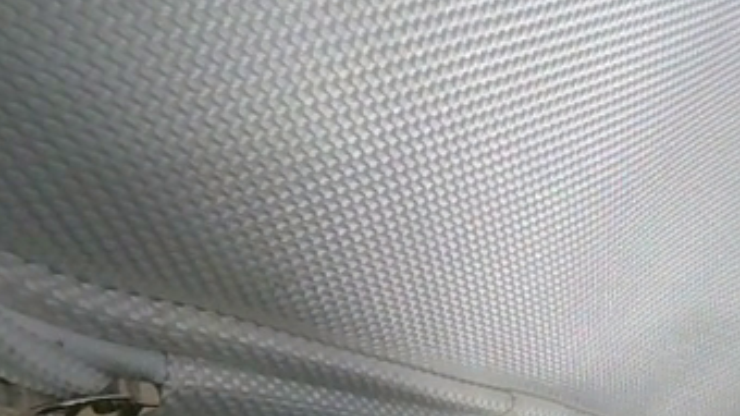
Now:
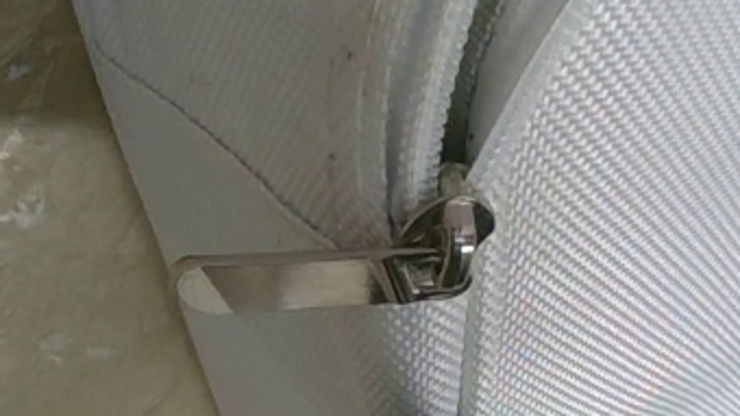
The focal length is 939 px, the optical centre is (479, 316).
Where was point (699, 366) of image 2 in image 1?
out of view
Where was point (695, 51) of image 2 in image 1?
out of view
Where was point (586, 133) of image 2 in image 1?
out of view
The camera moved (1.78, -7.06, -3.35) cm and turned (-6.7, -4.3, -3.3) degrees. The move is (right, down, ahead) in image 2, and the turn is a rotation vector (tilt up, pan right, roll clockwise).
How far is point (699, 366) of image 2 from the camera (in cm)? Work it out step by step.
Match in image 1: out of view, so can't triangulate
Estimated depth ≈ 16.9 cm
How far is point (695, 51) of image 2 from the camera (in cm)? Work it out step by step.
Match in image 1: out of view, so can't triangulate
Estimated depth ≈ 11.8 cm
